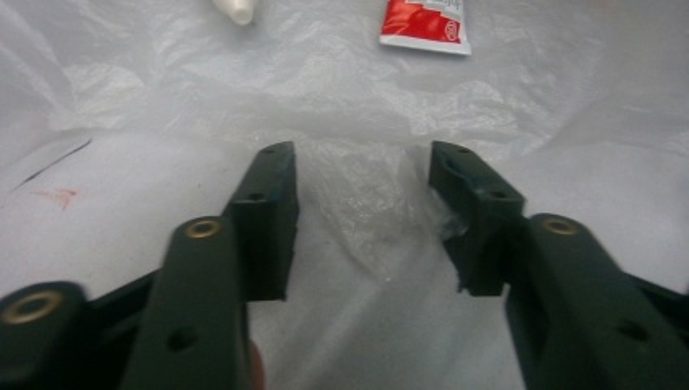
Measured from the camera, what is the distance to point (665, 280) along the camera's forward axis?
3.82 inches

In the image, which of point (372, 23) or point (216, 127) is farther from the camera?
point (372, 23)

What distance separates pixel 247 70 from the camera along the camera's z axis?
0.406 feet

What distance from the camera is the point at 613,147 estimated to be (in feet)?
0.385

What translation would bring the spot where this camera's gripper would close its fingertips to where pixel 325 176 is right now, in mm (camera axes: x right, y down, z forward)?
(-11, -1, 1)

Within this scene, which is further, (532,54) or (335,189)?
(532,54)

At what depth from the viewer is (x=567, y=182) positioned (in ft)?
0.365

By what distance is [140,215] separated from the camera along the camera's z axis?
0.332 feet

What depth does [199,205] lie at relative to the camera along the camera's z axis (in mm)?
103

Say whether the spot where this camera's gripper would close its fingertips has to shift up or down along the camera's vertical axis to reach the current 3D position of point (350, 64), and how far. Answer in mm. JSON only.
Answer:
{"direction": "up", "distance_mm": 42}

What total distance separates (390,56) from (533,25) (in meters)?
0.062

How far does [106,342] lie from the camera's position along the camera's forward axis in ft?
0.199

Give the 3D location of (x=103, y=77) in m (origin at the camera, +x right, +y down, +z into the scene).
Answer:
(-0.083, -0.041, 0.120)

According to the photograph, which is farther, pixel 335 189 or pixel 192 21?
pixel 192 21

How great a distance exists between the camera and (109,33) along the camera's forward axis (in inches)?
5.04

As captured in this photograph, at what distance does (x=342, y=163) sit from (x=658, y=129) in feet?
0.362

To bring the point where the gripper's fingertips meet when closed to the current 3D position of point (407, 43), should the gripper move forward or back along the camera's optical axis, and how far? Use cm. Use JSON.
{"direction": "forward", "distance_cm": 2.0}

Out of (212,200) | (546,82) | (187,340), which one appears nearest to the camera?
(187,340)

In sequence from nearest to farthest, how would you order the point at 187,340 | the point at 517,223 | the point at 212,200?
1. the point at 187,340
2. the point at 517,223
3. the point at 212,200

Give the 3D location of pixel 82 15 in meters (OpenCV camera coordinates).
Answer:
(-0.098, -0.067, 0.131)

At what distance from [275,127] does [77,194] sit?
0.061 meters

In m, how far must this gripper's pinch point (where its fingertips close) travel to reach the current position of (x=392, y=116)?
0.027

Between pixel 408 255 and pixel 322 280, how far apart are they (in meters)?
0.025

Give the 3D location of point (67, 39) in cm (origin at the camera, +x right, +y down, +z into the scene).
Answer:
(-10.0, -5.6, 12.6)

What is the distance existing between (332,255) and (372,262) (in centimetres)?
1.1

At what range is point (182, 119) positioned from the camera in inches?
4.52

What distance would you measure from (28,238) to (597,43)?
0.669 ft
